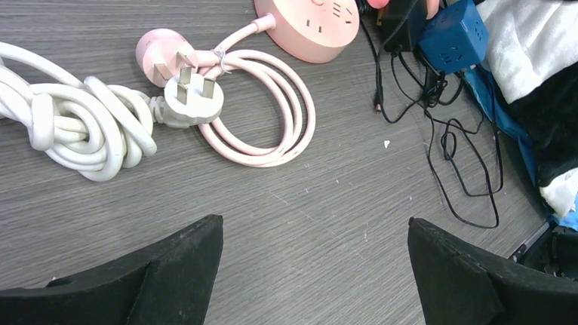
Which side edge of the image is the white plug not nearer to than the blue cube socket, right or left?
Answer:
right
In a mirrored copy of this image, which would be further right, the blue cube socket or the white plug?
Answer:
the white plug
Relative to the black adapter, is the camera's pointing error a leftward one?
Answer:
yes
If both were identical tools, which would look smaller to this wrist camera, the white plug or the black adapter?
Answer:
the black adapter
